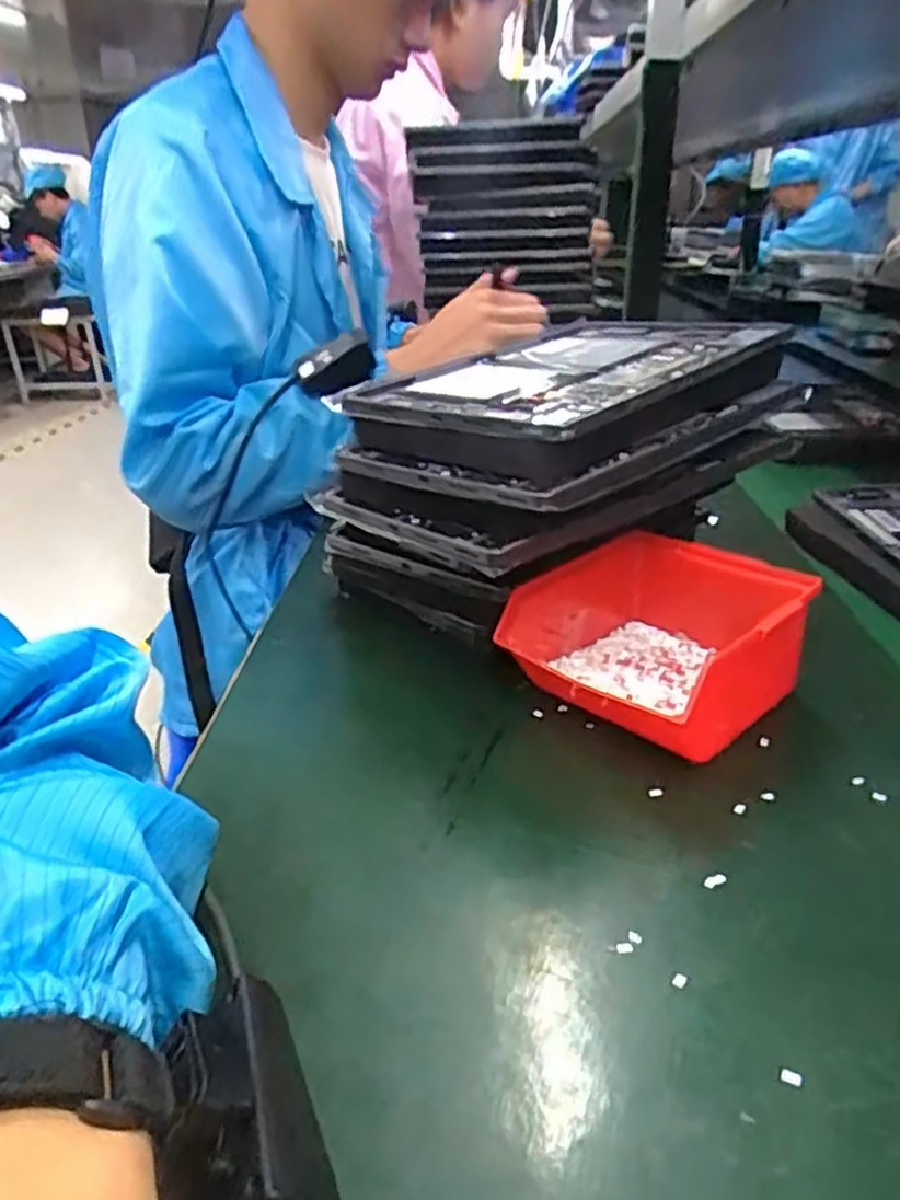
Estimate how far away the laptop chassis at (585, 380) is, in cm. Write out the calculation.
Edge pixels: (322, 402), (786, 342)
True size: about 29.7 cm
Apparent size = sqrt((786 - 322)^2 + (402 - 342)^2) = 468 px
Focal length: about 810 px
Depth = focal length * true size / apparent size = 810 * 29.7 / 468 = 51.4 cm
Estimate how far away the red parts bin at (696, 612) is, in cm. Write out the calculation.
Edge pixels: (507, 599), (796, 681)
True size: about 16.6 cm
Apparent size = sqrt((796 - 507)^2 + (681 - 599)^2) = 300 px
Depth = focal length * true size / apparent size = 810 * 16.6 / 300 = 44.8 cm
